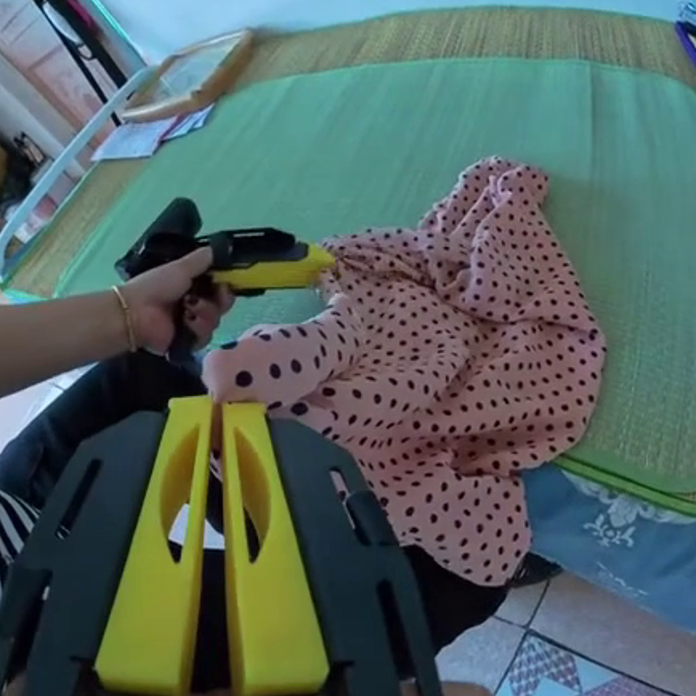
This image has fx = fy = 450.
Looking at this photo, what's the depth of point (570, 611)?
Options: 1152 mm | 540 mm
1152 mm
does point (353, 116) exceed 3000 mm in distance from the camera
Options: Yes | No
No
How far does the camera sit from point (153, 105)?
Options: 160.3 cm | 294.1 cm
160.3 cm
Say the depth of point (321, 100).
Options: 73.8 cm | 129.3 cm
129.3 cm
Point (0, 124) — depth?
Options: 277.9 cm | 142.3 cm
277.9 cm
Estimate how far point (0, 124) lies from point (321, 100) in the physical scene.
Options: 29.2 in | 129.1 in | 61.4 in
129.1 in
